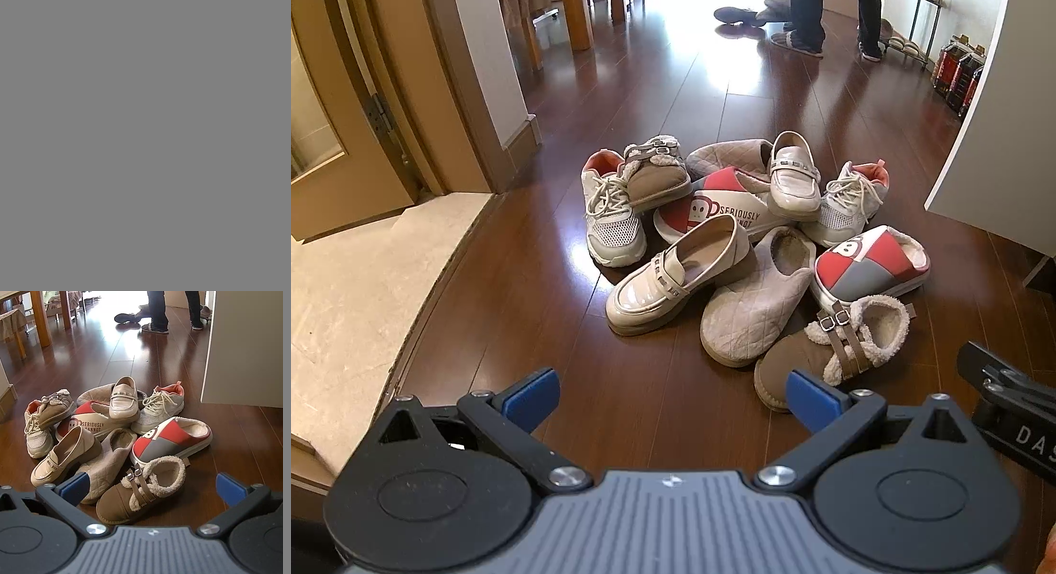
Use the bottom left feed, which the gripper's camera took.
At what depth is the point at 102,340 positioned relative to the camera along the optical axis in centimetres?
140.1

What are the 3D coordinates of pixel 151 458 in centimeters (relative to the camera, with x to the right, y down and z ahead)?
(2.6, 6.9, 50.3)

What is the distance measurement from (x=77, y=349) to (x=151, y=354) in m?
0.572

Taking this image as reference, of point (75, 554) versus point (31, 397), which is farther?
point (31, 397)

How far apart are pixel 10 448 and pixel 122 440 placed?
1.431 ft

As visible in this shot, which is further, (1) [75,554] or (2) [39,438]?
(2) [39,438]

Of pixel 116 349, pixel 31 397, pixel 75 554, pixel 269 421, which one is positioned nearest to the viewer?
pixel 75 554

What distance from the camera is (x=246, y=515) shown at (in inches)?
2.48

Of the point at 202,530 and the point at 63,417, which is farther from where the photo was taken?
the point at 63,417

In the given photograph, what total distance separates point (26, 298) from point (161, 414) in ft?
8.586

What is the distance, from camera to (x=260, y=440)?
0.598 m

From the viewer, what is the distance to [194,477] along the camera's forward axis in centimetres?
51.6

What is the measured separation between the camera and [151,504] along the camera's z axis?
415mm

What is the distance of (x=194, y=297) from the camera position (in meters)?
1.415

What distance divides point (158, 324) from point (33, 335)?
1.510 metres

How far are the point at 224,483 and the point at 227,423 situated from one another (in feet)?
2.052

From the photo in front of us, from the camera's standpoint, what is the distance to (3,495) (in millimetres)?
71

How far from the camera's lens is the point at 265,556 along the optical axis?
0.126ft

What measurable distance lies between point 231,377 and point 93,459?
17.93 inches

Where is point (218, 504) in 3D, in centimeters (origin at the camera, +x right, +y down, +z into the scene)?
(19.6, 18.9, 44.9)

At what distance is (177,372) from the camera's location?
0.953 meters

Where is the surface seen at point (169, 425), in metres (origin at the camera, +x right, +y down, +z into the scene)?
(0.076, -0.019, 0.524)

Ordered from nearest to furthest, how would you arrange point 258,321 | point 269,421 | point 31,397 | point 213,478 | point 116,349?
point 258,321 → point 213,478 → point 269,421 → point 31,397 → point 116,349
